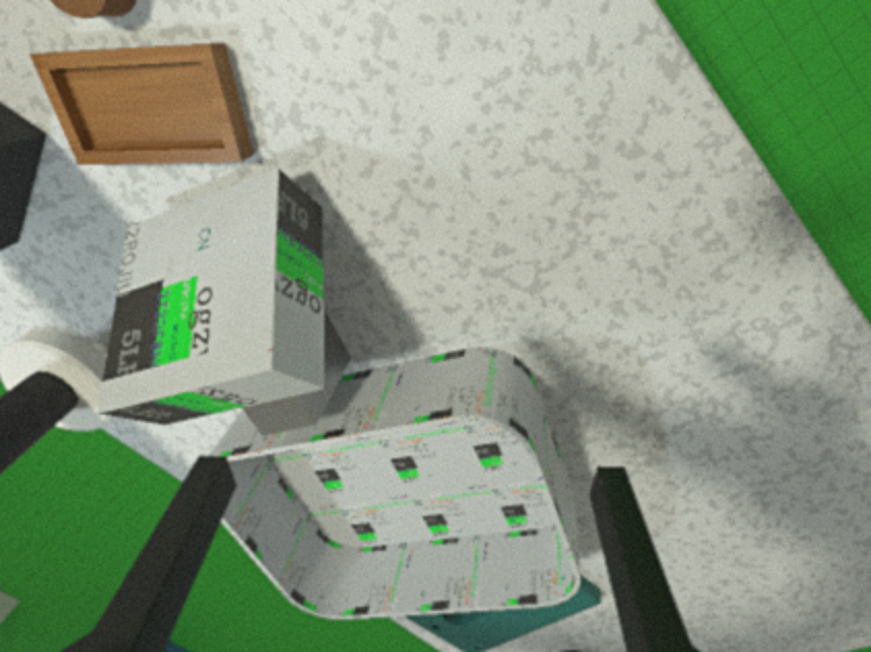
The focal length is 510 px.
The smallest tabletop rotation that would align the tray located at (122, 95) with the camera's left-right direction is 4 degrees.
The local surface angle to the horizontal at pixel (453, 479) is 0 degrees.
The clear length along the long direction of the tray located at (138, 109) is 0.088 meters.
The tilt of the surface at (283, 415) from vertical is 90 degrees.
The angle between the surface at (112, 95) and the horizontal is 0 degrees.
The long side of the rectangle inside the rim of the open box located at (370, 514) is 0.237 meters.
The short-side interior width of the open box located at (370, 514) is 0.187 meters.
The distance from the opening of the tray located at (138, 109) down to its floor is 0.008 meters.
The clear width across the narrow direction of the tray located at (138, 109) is 0.043 meters.
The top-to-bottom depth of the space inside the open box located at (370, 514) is 0.066 meters.
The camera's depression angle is 56 degrees.
